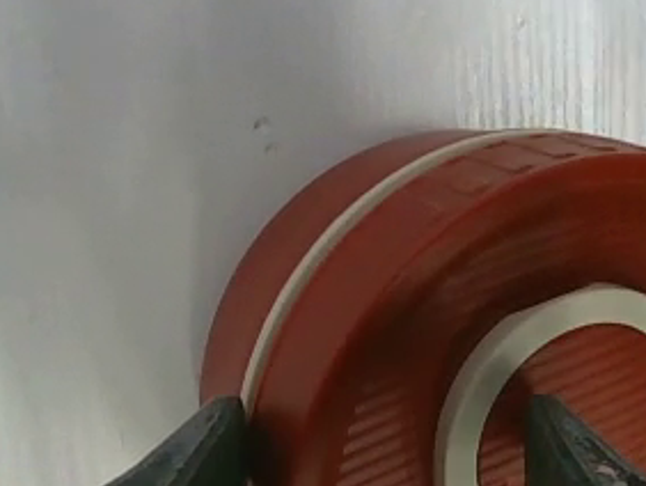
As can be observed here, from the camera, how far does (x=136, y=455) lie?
18.9cm

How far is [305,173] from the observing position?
0.19m

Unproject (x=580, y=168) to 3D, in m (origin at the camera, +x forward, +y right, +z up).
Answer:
(0.142, 0.042, 0.012)

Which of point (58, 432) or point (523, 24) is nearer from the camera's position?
point (58, 432)

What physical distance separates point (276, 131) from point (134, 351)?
0.177 ft

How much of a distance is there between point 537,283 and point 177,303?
7.8 cm

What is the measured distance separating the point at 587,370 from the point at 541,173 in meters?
0.03

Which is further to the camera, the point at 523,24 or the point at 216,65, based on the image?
the point at 523,24

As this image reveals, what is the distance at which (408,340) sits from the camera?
13.8 centimetres

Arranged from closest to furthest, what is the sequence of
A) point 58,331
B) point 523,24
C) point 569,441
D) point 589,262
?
point 569,441
point 589,262
point 58,331
point 523,24

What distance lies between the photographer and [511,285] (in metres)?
0.14

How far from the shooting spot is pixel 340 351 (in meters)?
0.13

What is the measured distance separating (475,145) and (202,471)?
0.08 m

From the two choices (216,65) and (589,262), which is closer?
(589,262)

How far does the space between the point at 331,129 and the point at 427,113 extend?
0.076 feet

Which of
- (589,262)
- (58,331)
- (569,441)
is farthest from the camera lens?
(58,331)

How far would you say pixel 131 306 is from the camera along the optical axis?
0.604 ft

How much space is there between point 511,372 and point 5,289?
98mm

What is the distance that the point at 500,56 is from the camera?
20.5cm

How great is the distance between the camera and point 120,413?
187 mm

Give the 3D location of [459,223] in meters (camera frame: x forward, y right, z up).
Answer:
(0.137, 0.021, 0.003)

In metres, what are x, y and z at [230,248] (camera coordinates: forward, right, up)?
(0.190, -0.019, -0.001)

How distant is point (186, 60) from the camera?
0.18 metres
